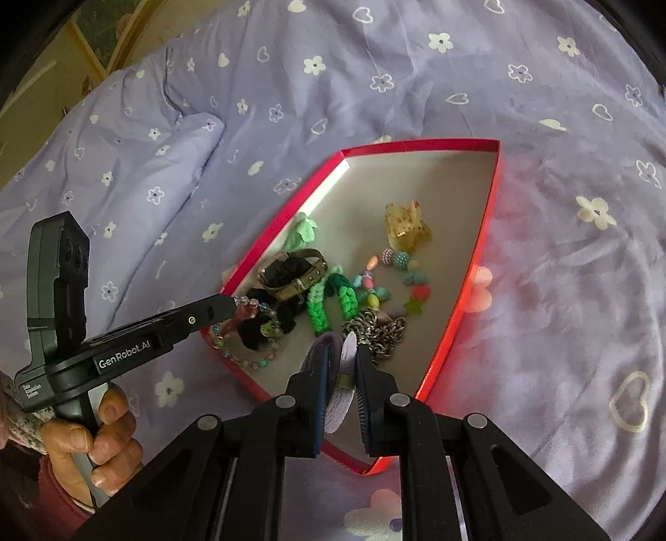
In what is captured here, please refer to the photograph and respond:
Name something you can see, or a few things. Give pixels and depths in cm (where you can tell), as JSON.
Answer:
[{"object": "purple hair tie", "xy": [339, 395]}, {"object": "silver chain", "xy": [381, 329]}, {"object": "yellow clip", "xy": [406, 227], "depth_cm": 18.1}, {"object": "red-rimmed box", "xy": [483, 233], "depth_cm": 14.3}, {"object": "black scrunchie", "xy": [291, 271], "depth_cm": 21.5}]

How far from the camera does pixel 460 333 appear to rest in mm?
136

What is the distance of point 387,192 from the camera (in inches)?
9.92

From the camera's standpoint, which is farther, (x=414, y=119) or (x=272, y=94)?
(x=272, y=94)

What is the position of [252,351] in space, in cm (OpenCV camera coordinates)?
(-7.3, 5.6, 20.4)

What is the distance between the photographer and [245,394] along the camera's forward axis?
17.5 cm

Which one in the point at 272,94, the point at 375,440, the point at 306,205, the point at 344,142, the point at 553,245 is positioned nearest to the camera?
the point at 375,440

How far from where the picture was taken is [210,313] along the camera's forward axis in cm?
16.9

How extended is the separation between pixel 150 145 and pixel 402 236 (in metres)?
0.86

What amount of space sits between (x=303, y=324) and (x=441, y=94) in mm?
382

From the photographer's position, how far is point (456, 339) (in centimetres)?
13.5

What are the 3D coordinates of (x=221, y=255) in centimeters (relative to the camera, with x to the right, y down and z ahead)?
(-15.7, -4.0, 31.8)

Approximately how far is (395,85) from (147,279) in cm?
57.8

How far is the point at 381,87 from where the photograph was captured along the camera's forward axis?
34.2 centimetres

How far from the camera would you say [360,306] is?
0.18 meters

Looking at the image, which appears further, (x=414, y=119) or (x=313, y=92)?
(x=313, y=92)

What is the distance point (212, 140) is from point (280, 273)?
0.58m

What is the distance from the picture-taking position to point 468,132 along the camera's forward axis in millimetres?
239
